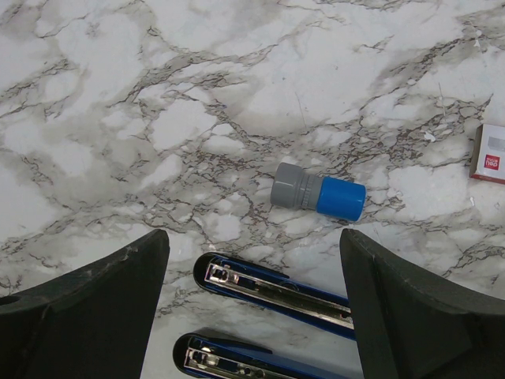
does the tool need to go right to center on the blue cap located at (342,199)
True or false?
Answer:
true
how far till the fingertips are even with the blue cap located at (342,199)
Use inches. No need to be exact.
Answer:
3
